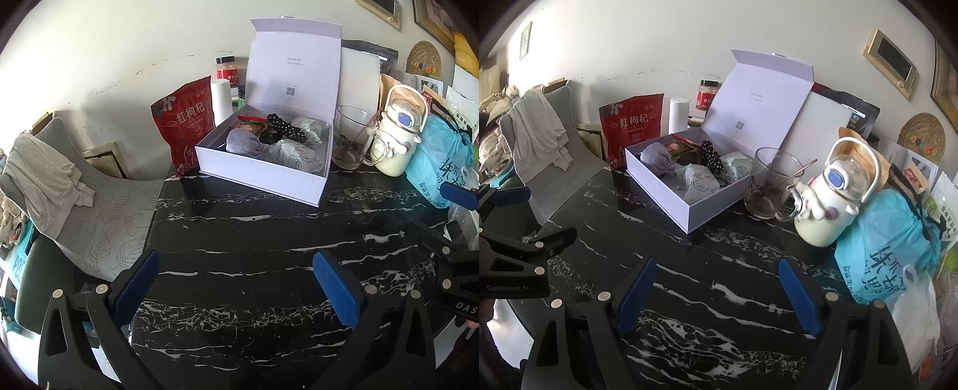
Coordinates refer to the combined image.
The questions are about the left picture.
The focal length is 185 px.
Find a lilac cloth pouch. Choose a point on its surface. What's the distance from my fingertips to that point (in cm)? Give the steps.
Where the fingertips would meet: pixel (236, 241), depth ≈ 13.1 cm
Lilac cloth pouch: pixel (244, 143), depth ≈ 28.6 cm
Forward = object depth − fingertip depth = 28.6 − 13.1 = 15.5 cm
Right of the fingertips ≈ 1.1 cm
Down from the fingertips ≈ -11.4 cm
Straight-line distance = √(forward² + right² + down²) = √(15.5² + 1.1² + (-11.4)²) = 19.3 cm
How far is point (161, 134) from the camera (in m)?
0.27
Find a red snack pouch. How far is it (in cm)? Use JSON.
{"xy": [184, 126], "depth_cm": 29.8}
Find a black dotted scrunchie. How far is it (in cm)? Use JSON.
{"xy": [284, 124], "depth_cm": 34.6}
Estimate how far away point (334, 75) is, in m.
0.32
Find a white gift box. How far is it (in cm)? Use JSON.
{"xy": [260, 175], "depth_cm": 28.7}
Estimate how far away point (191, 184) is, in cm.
32.9
